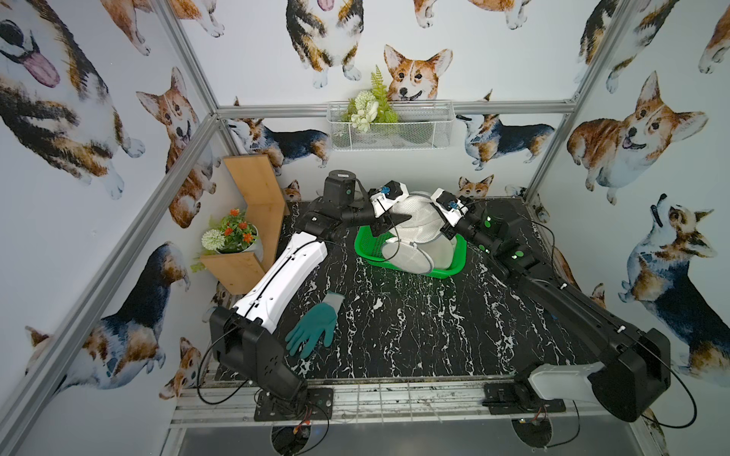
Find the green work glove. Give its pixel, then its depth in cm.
(318, 318), 91.1 cm
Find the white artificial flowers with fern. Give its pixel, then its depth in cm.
(367, 108), 80.7 cm
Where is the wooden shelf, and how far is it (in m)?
(257, 182), 1.050 m
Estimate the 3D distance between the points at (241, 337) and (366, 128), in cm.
62.5
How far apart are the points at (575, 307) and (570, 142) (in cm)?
77.9
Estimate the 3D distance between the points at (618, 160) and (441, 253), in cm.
58.6
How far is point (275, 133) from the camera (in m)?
1.035
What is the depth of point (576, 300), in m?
0.481
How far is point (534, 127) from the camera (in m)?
1.035
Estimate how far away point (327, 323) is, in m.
0.889
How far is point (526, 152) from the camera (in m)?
1.114
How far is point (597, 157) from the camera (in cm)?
89.7
